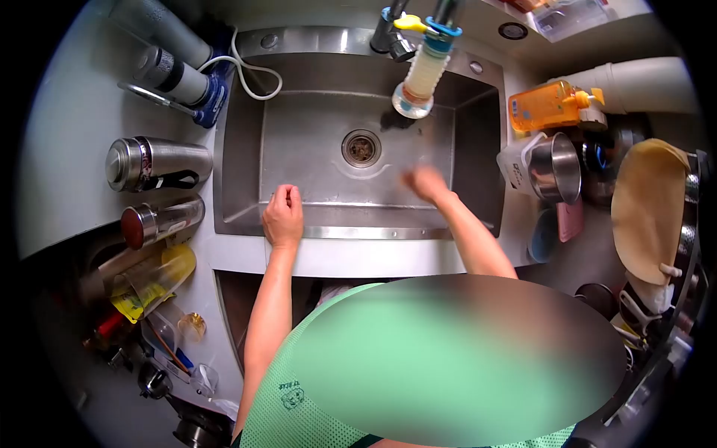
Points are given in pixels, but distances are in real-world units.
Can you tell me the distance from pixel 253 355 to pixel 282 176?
18.45 inches

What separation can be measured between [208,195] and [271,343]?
31.6cm

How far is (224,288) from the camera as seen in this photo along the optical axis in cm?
59.1

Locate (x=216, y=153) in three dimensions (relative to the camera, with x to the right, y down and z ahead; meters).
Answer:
(-0.303, -0.123, 0.383)

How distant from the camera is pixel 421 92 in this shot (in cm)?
20.8

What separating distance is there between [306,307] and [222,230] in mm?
269

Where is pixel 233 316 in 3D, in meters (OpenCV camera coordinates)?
(-0.425, 0.327, 0.598)

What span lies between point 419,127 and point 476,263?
0.46 metres

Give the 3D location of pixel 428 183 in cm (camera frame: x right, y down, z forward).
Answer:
(12.7, -6.3, 45.5)

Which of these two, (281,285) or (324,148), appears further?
(324,148)

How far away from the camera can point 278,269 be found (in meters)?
0.37

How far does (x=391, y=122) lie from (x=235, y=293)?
2.331ft

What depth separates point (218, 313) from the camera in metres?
0.43

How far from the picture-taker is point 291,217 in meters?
0.39

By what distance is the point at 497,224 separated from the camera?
1.644ft

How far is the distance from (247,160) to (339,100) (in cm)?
30.7

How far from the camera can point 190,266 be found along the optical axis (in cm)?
36.1

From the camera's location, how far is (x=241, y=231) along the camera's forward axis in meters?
0.41

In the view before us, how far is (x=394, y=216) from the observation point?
602 millimetres

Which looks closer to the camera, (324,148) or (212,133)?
(212,133)
